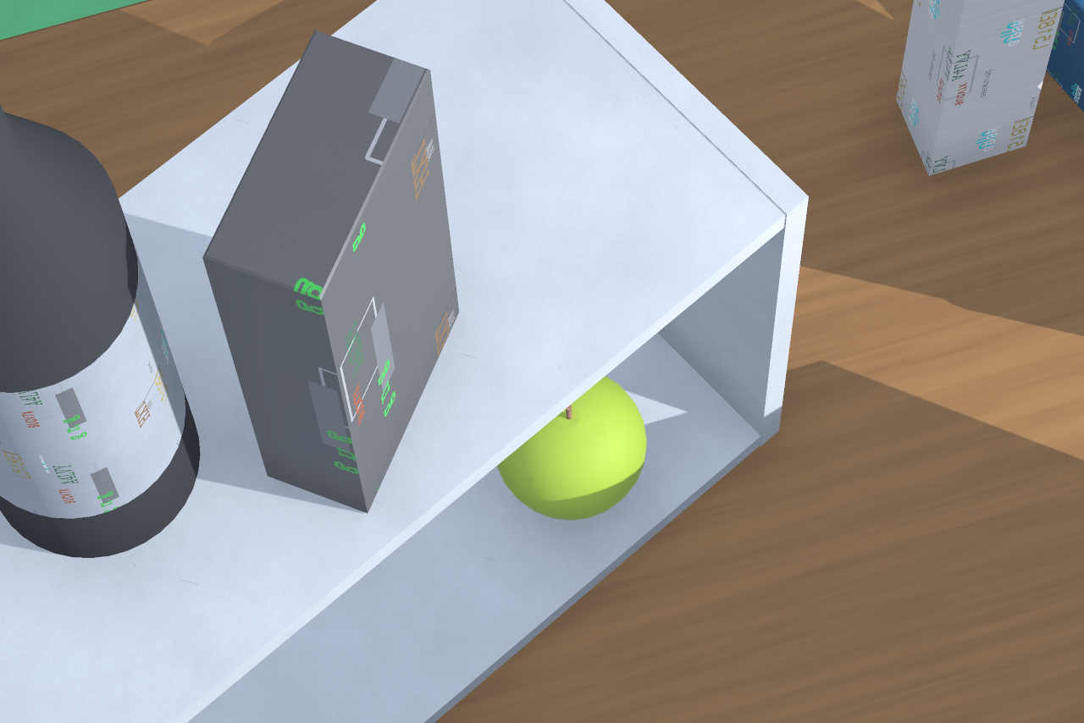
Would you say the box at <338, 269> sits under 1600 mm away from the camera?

Yes

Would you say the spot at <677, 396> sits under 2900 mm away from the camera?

Yes

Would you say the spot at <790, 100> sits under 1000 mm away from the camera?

No

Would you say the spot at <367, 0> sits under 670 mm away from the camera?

No

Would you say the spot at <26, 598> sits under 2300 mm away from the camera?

Yes

